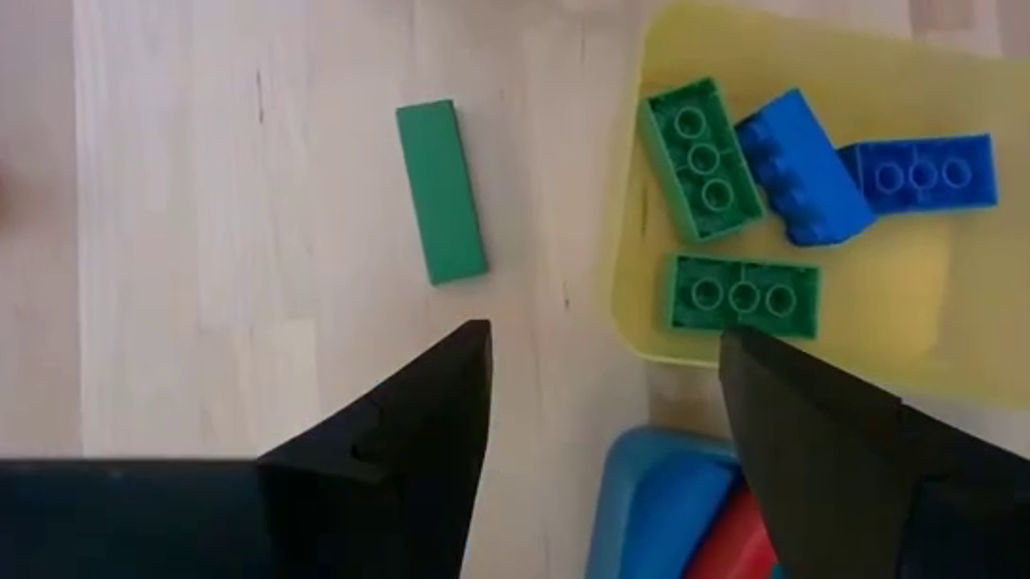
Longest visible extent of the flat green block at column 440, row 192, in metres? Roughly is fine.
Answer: ~0.07 metres.
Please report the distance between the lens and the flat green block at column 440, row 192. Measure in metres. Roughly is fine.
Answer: ~0.25 metres.
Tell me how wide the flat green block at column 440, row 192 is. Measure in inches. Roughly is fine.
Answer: ~1 inch.
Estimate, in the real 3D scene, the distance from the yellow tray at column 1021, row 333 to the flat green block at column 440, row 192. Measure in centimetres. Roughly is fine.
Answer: ~25 centimetres.
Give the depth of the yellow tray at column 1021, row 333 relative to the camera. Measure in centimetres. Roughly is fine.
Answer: ~26 centimetres.
